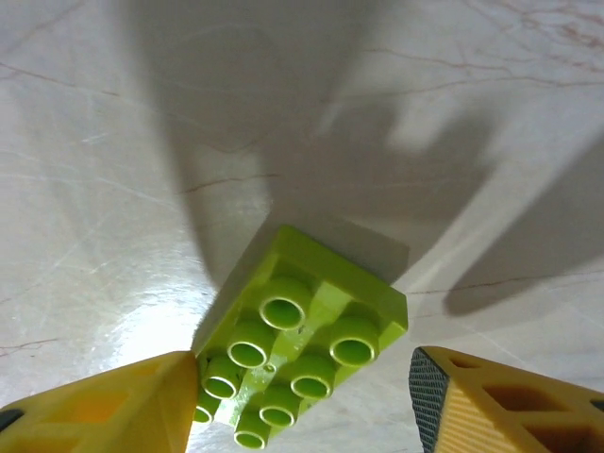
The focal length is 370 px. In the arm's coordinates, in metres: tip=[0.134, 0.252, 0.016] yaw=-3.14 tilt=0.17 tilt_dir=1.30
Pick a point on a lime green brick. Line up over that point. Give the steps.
Lime green brick: at (302, 330)
Where the gripper would land: (303, 367)
Error right in the picture ≈ 0.000 m
Error up in the picture ≈ 0.016 m
Picture right, in the arm's axes = (cos(yaw), sin(yaw)) = (cos(-3.14), sin(-3.14)) = (-1.000, -0.002)
Picture up, in the arm's axes = (-sin(yaw), cos(yaw)) = (0.002, -1.000)
Move = error right × picture right + error up × picture up = 0.000 × (-1.000, -0.002) + 0.016 × (0.002, -1.000) = (0.000, -0.016) m
New position = tip + move = (0.134, 0.252) + (0.000, -0.016) = (0.134, 0.236) m
Distance to move = √(0.000² + (-0.016)²) = 0.016 m
Already lined up (within 0.02 m)? 0.016 < 0.02, so yes
